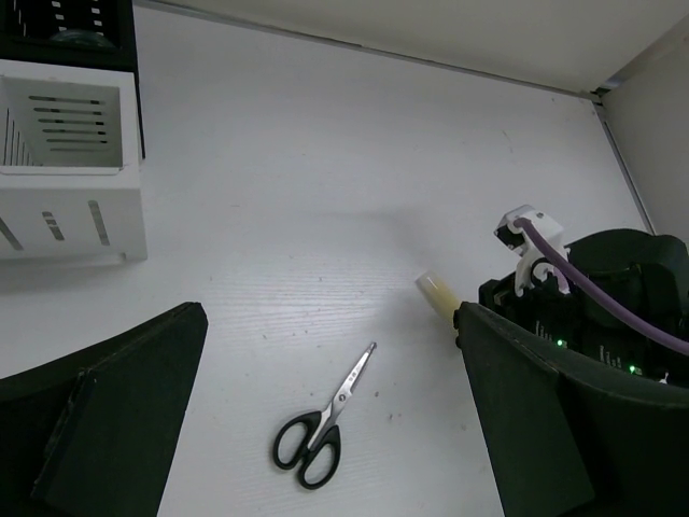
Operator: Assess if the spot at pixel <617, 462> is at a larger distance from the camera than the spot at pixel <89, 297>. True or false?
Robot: false
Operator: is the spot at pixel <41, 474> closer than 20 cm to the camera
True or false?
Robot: true
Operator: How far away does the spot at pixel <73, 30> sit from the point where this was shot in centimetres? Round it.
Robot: 38
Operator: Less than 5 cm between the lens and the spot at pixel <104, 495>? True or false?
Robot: false
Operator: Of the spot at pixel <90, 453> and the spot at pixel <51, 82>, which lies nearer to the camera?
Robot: spot at pixel <90, 453>
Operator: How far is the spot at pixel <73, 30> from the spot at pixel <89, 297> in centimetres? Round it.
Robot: 25
